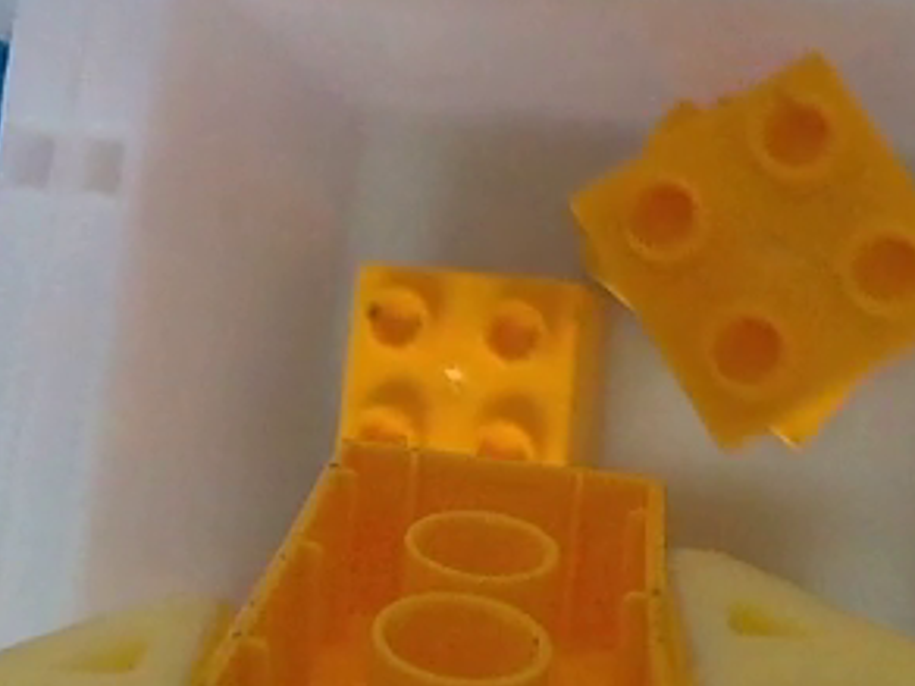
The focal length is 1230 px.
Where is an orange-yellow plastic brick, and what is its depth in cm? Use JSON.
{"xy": [772, 239], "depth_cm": 12.6}
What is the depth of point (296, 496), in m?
0.196
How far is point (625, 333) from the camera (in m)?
0.199
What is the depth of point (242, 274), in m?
0.173
